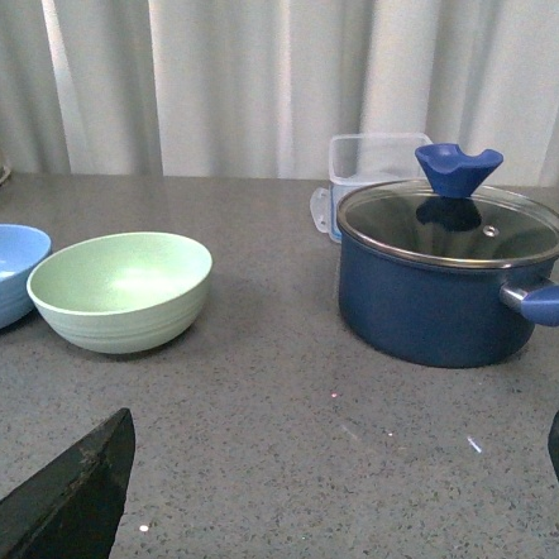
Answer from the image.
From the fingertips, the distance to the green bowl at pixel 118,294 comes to 38 cm.
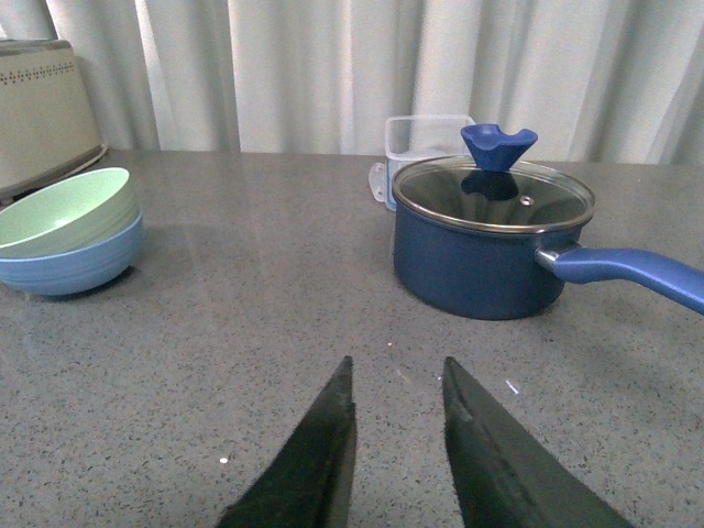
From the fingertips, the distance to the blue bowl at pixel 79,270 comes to 36 cm.
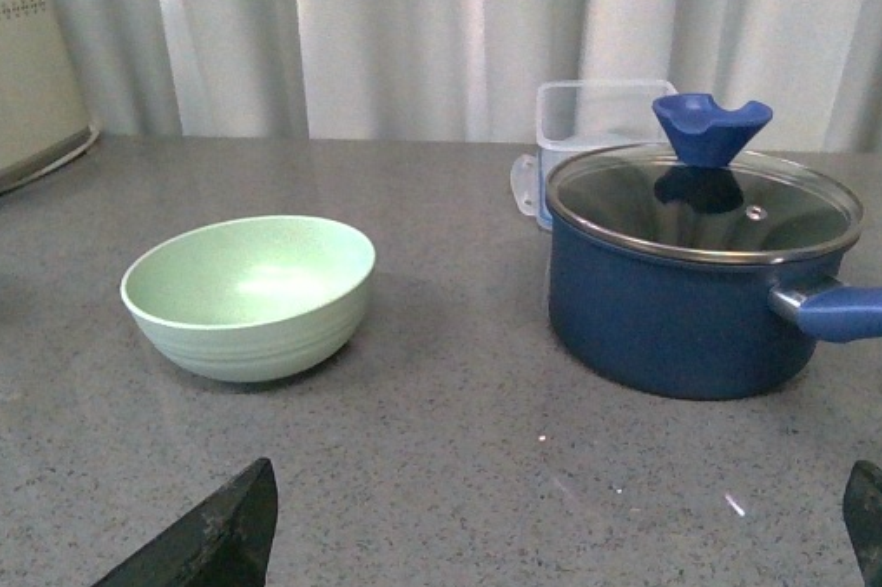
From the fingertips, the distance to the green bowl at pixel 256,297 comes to 38 cm.
